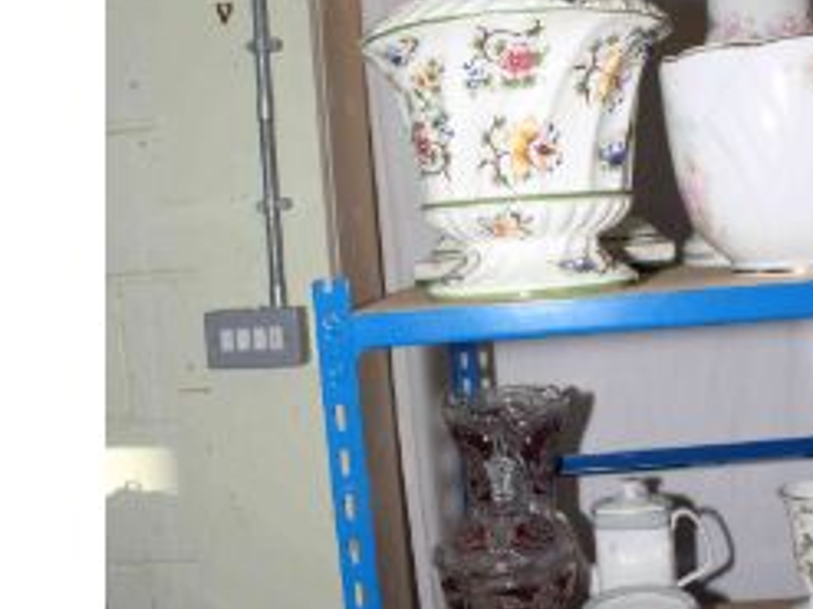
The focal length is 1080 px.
The range from the camera to the chrome metal rod at (264, 37) is 1.4 m.
